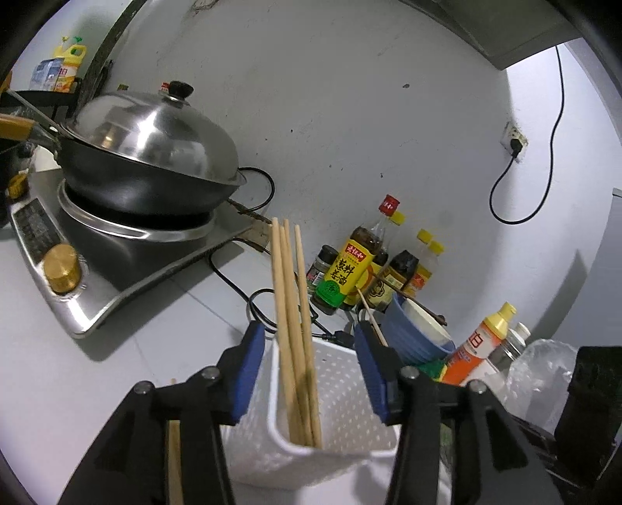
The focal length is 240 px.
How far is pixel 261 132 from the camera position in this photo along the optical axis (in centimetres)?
49.1

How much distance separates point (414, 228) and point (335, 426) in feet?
1.552

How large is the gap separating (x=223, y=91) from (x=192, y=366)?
1.981ft

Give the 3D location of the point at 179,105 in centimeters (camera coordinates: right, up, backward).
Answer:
(-17.5, 21.6, -23.5)

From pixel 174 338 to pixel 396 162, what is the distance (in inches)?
21.21

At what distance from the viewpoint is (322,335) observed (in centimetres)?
37.5

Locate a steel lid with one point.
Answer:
[148, 155]

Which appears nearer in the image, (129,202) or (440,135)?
(129,202)

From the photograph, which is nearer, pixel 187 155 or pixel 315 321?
pixel 187 155

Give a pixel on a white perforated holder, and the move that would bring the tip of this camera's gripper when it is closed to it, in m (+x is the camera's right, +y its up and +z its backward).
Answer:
[342,392], offset (0.034, -0.091, -0.078)

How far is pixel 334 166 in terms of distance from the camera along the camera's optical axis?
0.504 meters

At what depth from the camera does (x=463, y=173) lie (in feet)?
1.521

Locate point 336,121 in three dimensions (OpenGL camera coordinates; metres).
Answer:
(0.064, 0.324, -0.467)

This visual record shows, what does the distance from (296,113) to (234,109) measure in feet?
0.512

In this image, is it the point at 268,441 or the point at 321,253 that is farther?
the point at 321,253

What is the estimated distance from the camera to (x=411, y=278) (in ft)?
1.642

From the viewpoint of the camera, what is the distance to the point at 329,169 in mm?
507

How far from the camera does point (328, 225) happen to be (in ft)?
1.805

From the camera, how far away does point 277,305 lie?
159 mm
